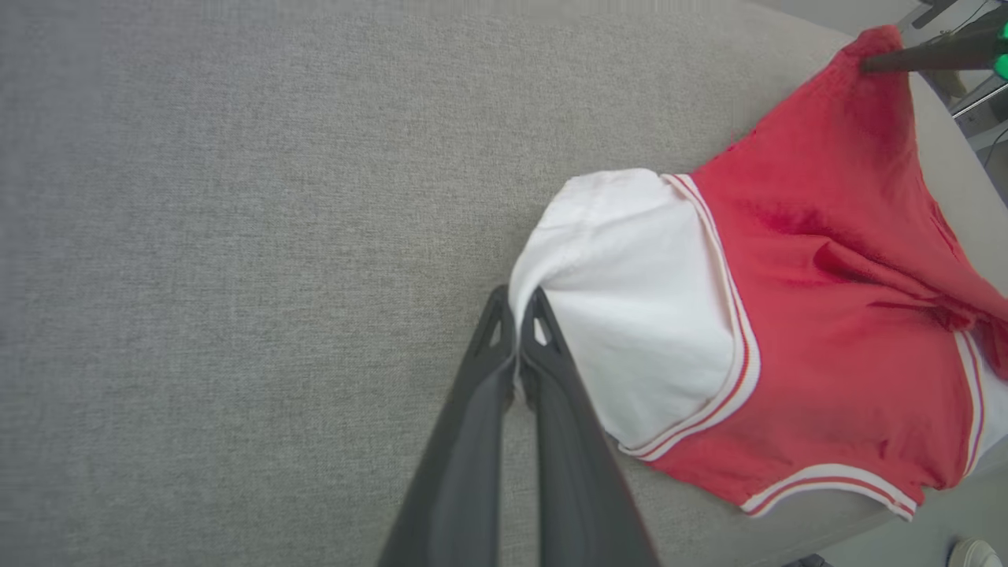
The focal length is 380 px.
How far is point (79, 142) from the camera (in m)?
0.161
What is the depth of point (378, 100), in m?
0.206
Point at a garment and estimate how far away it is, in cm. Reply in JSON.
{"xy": [782, 317], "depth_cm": 21.5}
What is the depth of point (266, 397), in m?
0.154
